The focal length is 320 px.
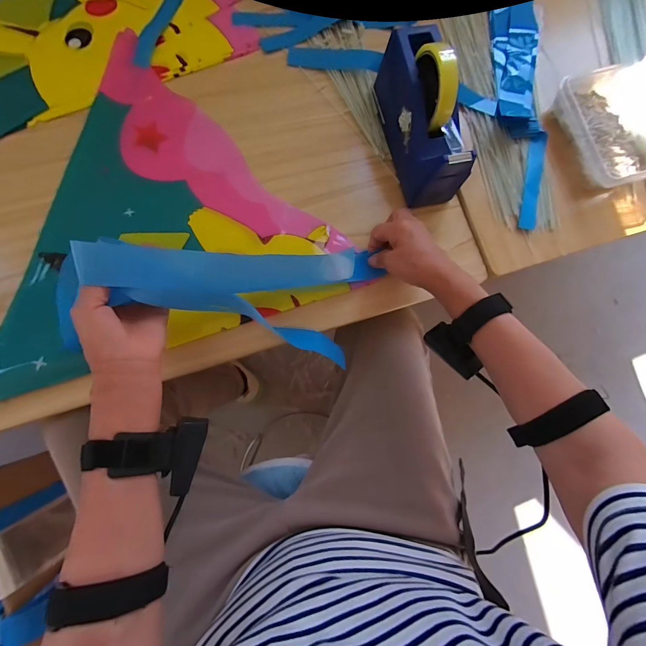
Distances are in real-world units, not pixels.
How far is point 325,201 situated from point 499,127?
29.9cm

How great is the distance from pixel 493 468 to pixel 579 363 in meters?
0.545

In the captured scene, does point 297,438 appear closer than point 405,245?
No

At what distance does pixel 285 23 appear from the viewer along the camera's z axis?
503 millimetres

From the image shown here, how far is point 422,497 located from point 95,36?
773 millimetres

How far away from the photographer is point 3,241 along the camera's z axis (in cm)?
45.0

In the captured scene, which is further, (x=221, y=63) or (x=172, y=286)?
(x=221, y=63)

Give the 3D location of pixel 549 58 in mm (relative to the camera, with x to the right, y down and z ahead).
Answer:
(376, -439, 536)

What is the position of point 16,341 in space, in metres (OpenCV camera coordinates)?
(-0.371, 0.022, 0.390)

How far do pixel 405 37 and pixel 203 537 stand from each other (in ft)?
2.141

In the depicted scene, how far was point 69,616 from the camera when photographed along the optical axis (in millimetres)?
241

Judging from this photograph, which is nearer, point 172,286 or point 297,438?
point 172,286

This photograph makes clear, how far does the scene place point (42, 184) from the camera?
463 millimetres

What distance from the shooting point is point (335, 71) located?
492mm

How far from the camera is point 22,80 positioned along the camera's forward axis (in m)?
0.454

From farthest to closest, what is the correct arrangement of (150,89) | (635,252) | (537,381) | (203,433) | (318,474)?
1. (635,252)
2. (150,89)
3. (318,474)
4. (203,433)
5. (537,381)

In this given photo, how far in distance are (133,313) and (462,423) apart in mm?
882

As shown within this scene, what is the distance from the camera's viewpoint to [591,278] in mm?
1075

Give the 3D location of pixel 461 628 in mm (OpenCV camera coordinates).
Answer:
(91, 202, 214)

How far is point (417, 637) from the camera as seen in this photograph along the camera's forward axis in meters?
0.217

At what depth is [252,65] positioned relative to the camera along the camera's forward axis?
48.9cm

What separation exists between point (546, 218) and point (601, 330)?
818 mm

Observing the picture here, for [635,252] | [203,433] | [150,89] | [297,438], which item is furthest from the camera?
[635,252]
